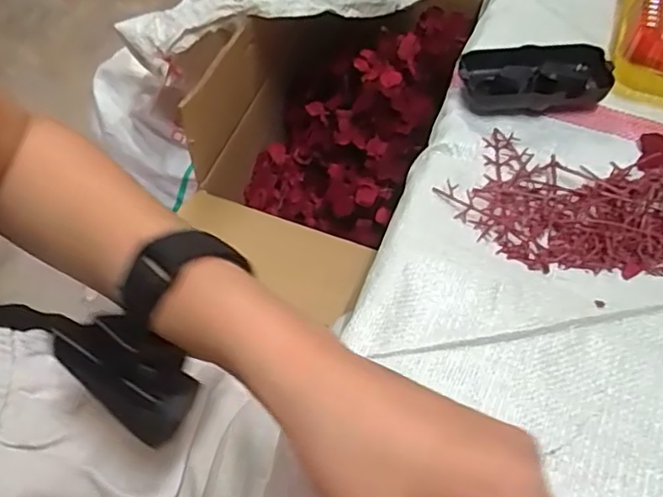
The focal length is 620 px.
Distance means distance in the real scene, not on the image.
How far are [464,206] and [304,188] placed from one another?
1.568 ft

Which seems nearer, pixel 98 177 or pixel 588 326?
pixel 98 177

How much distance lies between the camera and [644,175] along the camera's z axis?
435 millimetres

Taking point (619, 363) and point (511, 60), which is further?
point (511, 60)

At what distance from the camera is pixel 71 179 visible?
0.293 m

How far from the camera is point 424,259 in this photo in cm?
38.9

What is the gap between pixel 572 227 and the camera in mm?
415

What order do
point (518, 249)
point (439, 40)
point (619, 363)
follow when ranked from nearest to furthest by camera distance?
point (619, 363)
point (518, 249)
point (439, 40)

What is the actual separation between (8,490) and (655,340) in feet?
1.202

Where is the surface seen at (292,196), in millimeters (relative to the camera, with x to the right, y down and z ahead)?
(-55, -73, 882)

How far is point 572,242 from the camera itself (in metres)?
0.411

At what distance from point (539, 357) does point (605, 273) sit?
0.081m

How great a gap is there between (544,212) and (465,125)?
3.68 inches

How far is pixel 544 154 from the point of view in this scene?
45.2cm

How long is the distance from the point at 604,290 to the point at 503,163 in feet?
0.370

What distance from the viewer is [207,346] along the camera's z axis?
242mm

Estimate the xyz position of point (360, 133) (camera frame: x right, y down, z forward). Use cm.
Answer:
(3.9, -15.1, 82.7)

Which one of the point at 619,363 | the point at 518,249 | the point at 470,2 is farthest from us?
the point at 470,2

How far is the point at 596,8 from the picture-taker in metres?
0.547

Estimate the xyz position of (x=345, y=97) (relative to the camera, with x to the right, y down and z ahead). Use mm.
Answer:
(20, -214, 888)

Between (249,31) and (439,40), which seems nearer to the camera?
(249,31)

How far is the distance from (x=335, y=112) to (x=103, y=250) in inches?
24.32

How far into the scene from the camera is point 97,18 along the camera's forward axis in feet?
5.018
